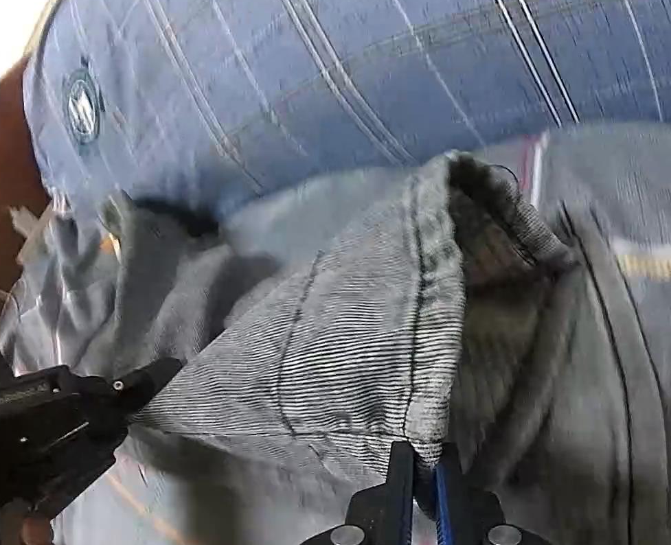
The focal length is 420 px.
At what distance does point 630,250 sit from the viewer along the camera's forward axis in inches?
6.34

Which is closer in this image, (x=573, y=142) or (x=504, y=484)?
(x=504, y=484)

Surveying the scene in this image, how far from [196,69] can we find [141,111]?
115 millimetres

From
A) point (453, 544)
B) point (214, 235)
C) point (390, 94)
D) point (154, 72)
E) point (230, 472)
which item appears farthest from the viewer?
point (214, 235)

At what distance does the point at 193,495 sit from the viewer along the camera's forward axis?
24.0 cm

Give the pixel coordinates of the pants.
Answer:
(338, 340)

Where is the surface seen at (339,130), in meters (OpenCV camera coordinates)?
(0.000, -0.130, 0.368)

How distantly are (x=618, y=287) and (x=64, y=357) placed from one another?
61.9 cm

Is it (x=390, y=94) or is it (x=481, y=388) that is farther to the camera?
(x=390, y=94)

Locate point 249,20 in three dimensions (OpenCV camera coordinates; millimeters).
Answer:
(-89, -234, 335)

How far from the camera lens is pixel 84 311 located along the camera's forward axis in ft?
1.788

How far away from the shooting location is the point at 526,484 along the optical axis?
0.133 m

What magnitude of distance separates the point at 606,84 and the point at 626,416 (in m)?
0.245

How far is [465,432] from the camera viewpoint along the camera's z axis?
0.147 meters

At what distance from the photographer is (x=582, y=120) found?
0.870 feet

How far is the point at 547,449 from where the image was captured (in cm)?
13.4

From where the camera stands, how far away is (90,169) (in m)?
0.562

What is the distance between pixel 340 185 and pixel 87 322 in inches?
16.64
